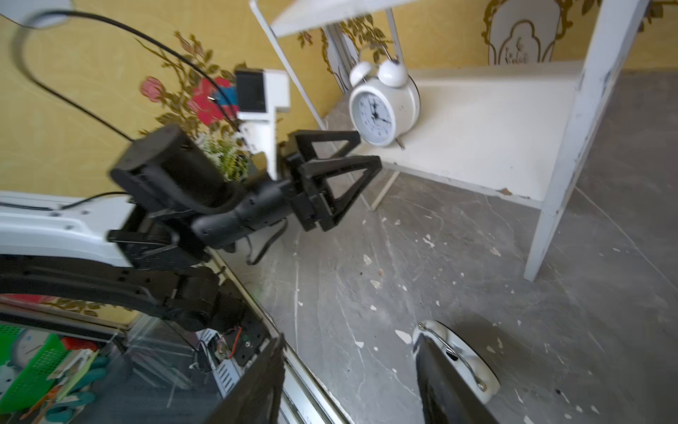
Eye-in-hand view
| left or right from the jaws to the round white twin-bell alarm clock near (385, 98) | right |
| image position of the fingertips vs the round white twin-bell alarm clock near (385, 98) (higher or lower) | lower |
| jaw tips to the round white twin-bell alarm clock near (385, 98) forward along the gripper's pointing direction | 0.232 m |
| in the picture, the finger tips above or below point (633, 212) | below |
